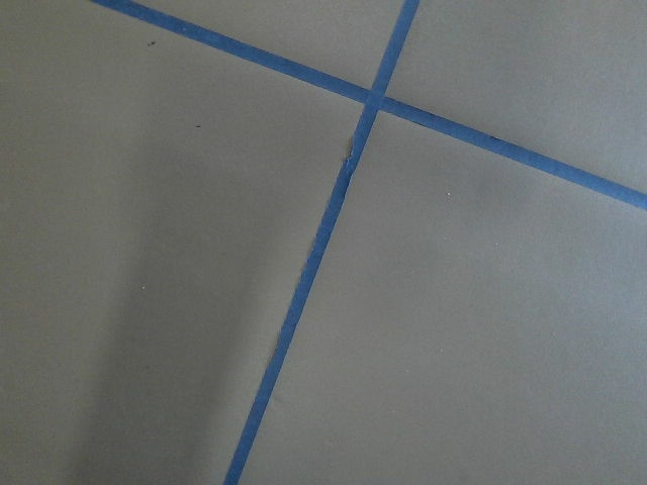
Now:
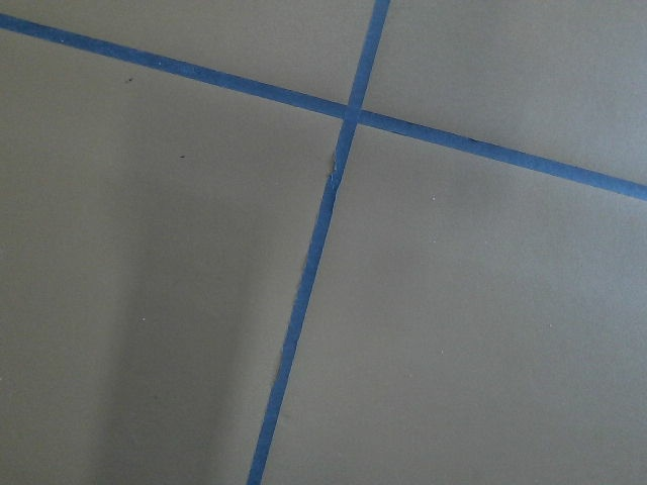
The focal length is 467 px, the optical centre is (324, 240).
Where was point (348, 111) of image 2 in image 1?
[370, 96]
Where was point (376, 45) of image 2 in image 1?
[406, 32]
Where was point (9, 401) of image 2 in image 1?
[0, 357]
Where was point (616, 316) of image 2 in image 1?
[620, 331]
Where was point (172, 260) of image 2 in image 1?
[178, 230]
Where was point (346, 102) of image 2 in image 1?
[369, 87]
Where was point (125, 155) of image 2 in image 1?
[140, 119]
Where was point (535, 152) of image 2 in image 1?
[556, 156]
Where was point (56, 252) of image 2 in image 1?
[61, 210]
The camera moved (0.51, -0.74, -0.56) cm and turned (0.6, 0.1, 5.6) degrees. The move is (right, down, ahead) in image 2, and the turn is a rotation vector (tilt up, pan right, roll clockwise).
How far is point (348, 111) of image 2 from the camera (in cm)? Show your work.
Match in image 1: (370, 96)
Lens distortion: small
With the camera's turn undone = (370, 96) rotated by (-0.6, -0.1, -5.6) degrees = (355, 98)
Disparity in y = 98 - 111 = -13 px
Pixels from centre = 98 - 240 = -142 px
Depth = (focal length * move down - pixels from centre * move ahead) / disparity = (467 * (-0.74) - (-142) * (-0.56)) / (-13) = (-345.58 - 79.52) / (-13) = -425.1 / (-13) = 32.7 cm
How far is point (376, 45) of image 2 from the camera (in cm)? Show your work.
Match in image 1: (406, 32)
Lens distortion: small
With the camera's turn undone = (406, 32) rotated by (-0.6, -0.1, -5.6) degrees = (384, 31)
Disparity in y = 31 - 45 = -14 px
Pixels from centre = 31 - 240 = -209 px
Depth = (focal length * move down - pixels from centre * move ahead) / disparity = (467 * (-0.74) - (-209) * (-0.56)) / (-14) = (-345.58 - 117.04) / (-14) = -462.62 / (-14) = 33.0 cm
